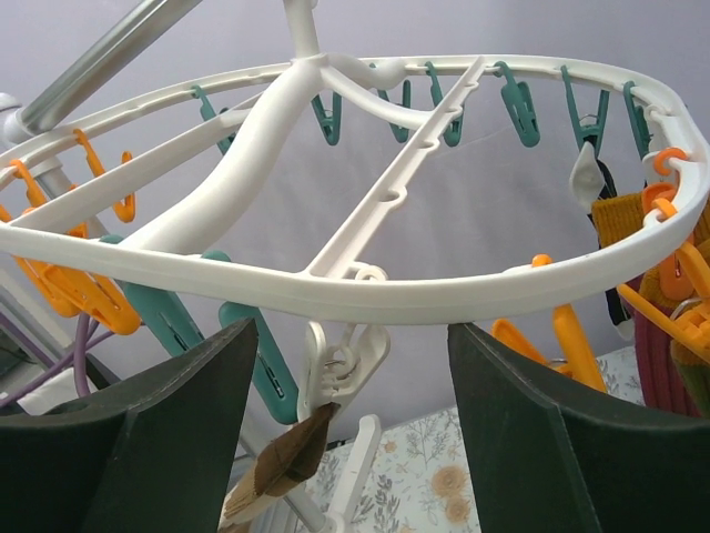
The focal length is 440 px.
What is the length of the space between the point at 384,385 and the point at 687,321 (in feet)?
1.803

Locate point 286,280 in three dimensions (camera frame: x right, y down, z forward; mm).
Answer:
(-22, 3, 140)

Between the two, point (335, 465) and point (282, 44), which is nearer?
point (282, 44)

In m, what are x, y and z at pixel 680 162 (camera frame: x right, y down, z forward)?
(0.137, -0.046, 0.181)

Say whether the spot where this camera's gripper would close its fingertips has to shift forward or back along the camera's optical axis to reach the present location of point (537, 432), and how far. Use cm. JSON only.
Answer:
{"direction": "back", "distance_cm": 7.3}

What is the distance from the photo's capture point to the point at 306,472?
0.169 meters

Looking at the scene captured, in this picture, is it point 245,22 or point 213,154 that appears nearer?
point 245,22

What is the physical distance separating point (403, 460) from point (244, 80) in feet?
1.674

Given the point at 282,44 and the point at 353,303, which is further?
the point at 282,44

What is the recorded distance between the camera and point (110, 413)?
68 mm

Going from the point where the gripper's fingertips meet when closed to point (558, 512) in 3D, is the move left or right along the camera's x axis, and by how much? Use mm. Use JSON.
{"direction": "right", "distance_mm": 35}

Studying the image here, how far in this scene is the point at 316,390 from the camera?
0.156 metres

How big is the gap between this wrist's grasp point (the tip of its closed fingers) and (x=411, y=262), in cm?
45.0

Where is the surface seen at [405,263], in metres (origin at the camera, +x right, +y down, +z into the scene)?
(0.068, -0.011, 0.593)

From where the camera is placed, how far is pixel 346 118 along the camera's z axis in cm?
52.6

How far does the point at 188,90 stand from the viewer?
1.319 feet

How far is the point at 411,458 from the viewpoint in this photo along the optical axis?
0.597 metres

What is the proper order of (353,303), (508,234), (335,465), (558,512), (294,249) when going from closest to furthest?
(558,512), (353,303), (508,234), (294,249), (335,465)

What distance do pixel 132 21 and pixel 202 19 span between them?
0.258 m

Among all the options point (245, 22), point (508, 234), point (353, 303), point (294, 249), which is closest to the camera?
point (353, 303)

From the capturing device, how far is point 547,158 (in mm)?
515

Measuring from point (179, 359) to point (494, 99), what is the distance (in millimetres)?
489

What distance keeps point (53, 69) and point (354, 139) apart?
1.227 feet

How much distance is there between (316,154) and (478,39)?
22.5 centimetres

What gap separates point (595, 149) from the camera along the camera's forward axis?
1.129 feet

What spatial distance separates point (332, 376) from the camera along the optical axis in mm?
155

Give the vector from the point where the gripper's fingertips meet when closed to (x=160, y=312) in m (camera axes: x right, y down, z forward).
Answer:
(-0.081, -0.002, 0.034)
